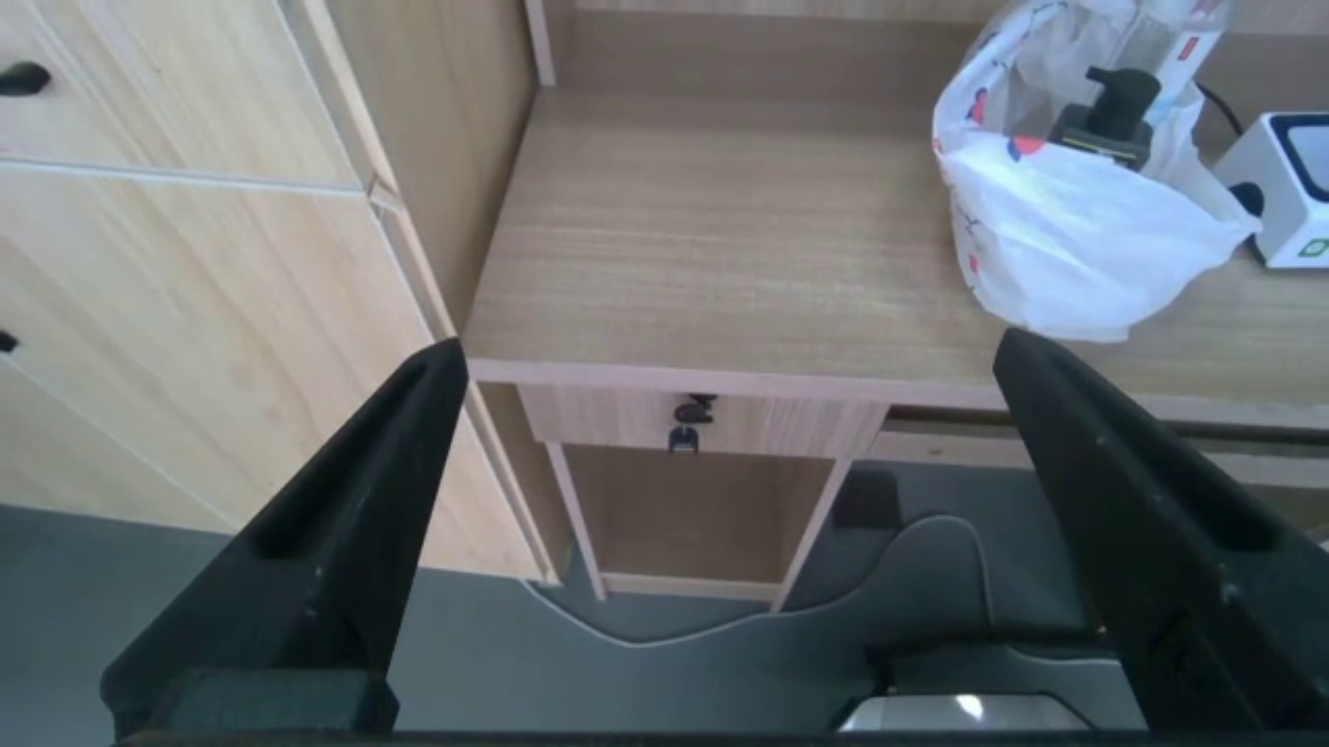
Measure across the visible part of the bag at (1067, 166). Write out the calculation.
Actual size ≈ 24.0 cm
Edges: (977, 42), (1167, 304)
Apparent size = √((1167 − 977)² + (304 − 42)²) = 324 px
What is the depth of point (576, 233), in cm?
55.4
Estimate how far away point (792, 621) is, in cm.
109.0
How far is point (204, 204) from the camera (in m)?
0.449
